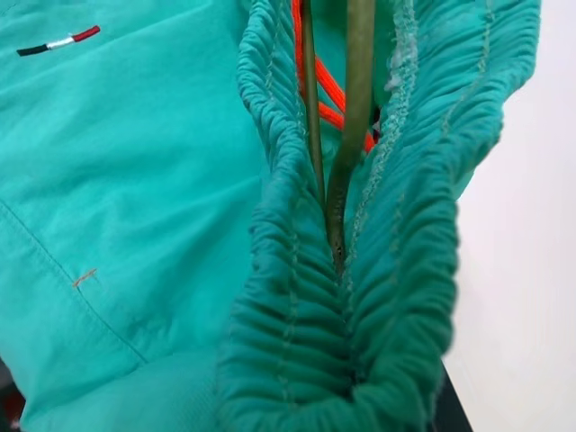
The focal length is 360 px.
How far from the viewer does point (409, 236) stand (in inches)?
2.68

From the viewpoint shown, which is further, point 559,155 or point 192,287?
point 559,155

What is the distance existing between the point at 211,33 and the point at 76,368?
134mm

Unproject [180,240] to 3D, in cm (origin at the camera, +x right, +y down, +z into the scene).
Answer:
(-3.4, 0.8, 11.8)

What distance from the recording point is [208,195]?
0.413 feet

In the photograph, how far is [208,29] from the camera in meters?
0.15

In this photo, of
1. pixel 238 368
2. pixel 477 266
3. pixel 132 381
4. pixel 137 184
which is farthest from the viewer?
pixel 477 266

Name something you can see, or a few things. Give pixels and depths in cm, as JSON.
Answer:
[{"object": "gathered waistband", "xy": [297, 296], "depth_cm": 7.2}]

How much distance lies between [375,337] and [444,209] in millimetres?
27

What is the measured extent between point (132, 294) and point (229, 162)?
5.7 centimetres

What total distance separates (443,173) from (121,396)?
0.09m

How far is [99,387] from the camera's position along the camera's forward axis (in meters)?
0.10

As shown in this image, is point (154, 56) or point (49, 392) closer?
point (49, 392)

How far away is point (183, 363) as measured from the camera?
94 millimetres

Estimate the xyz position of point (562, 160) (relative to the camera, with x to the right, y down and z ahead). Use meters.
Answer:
(0.170, -0.033, 0.213)

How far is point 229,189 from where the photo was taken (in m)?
0.13

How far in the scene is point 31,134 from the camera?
0.13 metres

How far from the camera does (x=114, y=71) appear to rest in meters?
0.14
